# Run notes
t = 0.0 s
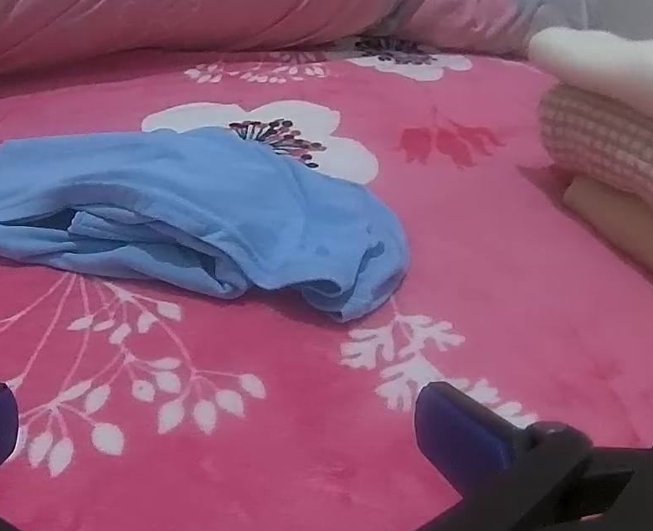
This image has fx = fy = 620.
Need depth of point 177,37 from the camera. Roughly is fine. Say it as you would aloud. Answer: Seven hundred five millimetres
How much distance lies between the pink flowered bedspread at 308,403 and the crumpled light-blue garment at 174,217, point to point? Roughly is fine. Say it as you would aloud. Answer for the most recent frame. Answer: One hundred thirty-five millimetres
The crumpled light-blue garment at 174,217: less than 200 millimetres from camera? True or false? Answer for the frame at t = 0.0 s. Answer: False
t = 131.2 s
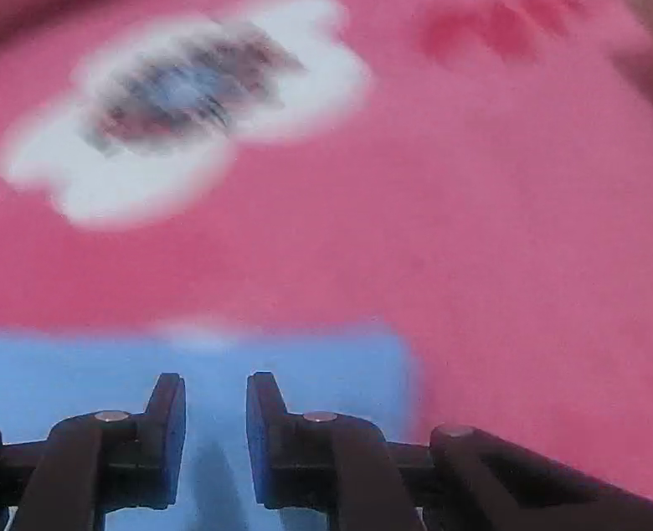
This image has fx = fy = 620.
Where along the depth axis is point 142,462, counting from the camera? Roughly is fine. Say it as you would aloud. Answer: Eighty-three millimetres
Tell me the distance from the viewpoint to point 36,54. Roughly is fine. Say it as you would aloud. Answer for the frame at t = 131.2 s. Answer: Four hundred ninety-nine millimetres
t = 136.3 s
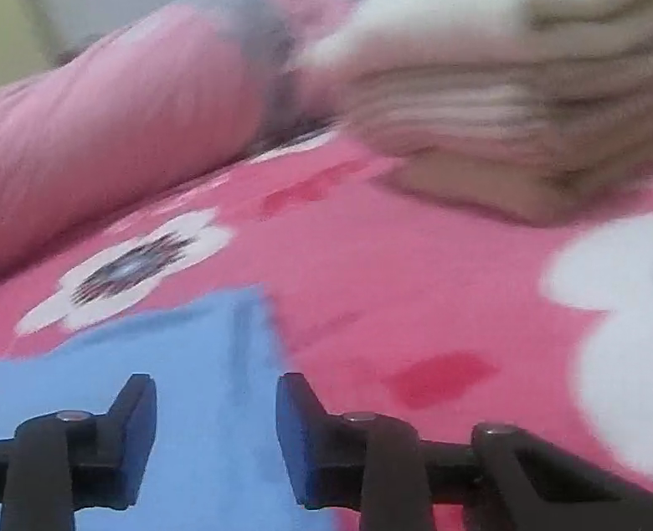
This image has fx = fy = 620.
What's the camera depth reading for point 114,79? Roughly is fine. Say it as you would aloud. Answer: Eight hundred nine millimetres
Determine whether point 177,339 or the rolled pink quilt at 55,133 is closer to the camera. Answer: Point 177,339
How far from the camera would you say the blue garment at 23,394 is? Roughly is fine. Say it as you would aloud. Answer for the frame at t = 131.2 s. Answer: Two hundred five millimetres
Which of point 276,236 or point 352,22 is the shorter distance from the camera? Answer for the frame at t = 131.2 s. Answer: Point 276,236
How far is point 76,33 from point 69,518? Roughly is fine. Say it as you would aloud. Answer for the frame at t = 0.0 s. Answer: Five hundred sixty-seven millimetres
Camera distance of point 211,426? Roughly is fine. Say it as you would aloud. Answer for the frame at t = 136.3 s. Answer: Two hundred seventy-six millimetres
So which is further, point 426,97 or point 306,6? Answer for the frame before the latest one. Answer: Point 306,6
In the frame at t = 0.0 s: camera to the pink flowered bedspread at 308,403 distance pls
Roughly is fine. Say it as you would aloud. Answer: Three hundred nine millimetres
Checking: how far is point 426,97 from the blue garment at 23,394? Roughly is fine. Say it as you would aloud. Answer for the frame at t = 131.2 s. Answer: Two hundred forty-nine millimetres
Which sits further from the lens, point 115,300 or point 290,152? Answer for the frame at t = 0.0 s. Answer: Point 290,152
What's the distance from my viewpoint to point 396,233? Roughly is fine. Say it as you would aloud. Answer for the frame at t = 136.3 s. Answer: Four hundred seventy-five millimetres
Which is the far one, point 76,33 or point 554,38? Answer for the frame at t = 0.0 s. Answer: Point 76,33
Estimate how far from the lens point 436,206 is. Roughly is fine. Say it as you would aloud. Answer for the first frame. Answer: Five hundred fourteen millimetres
